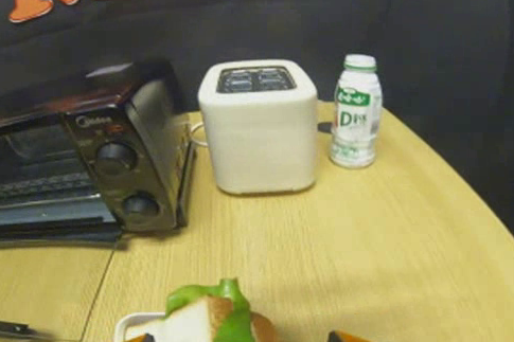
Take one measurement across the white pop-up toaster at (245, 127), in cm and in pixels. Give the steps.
True size ≈ 11.4 cm
Endpoints: (205, 130), (317, 124)
Size in the image = sqrt((317 - 205)^2 + (130 - 124)^2) = 112 px
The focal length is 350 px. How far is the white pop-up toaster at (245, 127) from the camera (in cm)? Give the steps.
Depth = focal length * true size / size in the image = 350 * 11.4 / 112 = 35.6 cm
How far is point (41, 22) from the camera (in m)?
0.55
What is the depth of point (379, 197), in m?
0.38
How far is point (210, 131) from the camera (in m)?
0.34
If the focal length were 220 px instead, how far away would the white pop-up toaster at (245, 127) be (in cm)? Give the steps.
Depth = focal length * true size / size in the image = 220 * 11.4 / 112 = 22.4 cm
